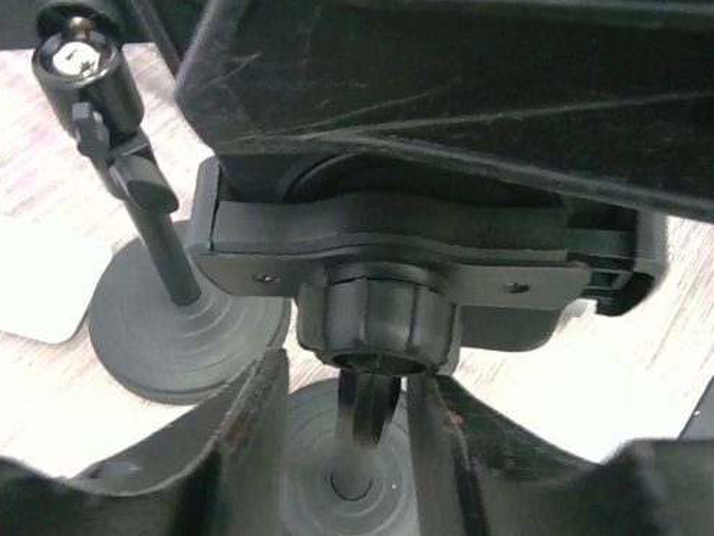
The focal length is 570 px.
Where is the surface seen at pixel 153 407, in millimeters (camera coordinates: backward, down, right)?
(-295, 74, -108)

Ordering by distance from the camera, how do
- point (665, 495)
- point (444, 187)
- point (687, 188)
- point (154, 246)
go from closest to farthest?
1. point (665, 495)
2. point (687, 188)
3. point (444, 187)
4. point (154, 246)

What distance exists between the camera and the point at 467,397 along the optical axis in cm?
11.0

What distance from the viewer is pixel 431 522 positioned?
0.10 metres

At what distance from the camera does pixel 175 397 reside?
0.947ft

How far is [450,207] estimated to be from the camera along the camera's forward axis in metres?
0.10

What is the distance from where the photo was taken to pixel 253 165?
0.10 m

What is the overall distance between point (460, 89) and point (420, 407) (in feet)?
0.22

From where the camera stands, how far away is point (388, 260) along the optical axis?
103 millimetres

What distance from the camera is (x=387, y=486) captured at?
0.881 feet

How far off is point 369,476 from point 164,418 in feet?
0.37

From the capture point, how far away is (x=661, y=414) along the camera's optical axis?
30.6 centimetres

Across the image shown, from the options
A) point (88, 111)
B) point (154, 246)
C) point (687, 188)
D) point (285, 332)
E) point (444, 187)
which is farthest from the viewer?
point (285, 332)

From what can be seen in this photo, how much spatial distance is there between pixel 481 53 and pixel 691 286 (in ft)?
1.14

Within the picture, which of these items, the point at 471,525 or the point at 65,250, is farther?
the point at 65,250

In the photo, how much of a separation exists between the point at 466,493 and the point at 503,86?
0.165 ft

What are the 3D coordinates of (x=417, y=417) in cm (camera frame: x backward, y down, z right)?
(-11.8, 3.2, 1.3)

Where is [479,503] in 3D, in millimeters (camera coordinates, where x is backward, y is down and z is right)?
(-63, 27, 14)

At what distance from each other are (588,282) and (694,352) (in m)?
0.27

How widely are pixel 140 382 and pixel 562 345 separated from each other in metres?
0.23

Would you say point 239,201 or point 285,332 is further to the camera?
point 285,332

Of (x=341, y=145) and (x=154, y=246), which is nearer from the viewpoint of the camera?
(x=341, y=145)

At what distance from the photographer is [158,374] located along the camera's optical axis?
290 millimetres
